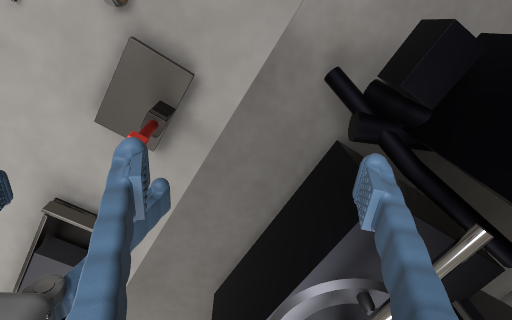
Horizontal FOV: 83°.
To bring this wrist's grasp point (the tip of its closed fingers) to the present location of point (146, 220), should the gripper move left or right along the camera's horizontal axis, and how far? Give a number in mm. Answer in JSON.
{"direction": "left", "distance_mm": 85}

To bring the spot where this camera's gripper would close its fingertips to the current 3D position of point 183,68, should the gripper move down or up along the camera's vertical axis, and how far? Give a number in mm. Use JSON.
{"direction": "up", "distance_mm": 154}

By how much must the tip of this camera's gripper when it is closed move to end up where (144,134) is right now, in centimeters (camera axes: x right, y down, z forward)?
(-14.5, -3.8, 19.8)

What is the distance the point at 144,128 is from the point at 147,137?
19mm

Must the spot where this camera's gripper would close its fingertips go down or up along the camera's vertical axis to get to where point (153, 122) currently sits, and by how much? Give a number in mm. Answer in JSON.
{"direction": "up", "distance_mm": 59}

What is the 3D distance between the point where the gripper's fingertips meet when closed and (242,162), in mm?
1057

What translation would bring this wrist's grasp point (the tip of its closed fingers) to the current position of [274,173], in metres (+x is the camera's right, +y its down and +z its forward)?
(0.082, 0.054, 1.085)

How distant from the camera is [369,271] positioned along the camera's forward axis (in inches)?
35.60

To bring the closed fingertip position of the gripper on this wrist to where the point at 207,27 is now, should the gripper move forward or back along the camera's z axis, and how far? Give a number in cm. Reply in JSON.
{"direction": "forward", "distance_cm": 28.2}

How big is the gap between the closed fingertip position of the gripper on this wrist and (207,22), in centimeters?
36.5

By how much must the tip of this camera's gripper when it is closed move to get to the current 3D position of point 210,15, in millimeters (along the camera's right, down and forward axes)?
(-71, -232, 275)

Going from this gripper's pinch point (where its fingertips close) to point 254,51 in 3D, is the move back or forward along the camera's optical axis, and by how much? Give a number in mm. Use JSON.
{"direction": "forward", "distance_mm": 301}

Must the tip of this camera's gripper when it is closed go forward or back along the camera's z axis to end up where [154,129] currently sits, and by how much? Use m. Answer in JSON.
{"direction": "forward", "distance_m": 0.232}

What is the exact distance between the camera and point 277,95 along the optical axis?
3.654 ft

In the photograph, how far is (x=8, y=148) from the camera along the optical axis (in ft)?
1.74

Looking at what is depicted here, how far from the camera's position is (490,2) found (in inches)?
39.57

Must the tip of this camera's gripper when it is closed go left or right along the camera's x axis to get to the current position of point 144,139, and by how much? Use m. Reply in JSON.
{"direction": "left", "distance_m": 0.135}

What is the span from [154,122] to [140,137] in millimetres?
76

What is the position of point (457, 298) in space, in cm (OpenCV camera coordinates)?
(68.6, 47.1, 97.8)
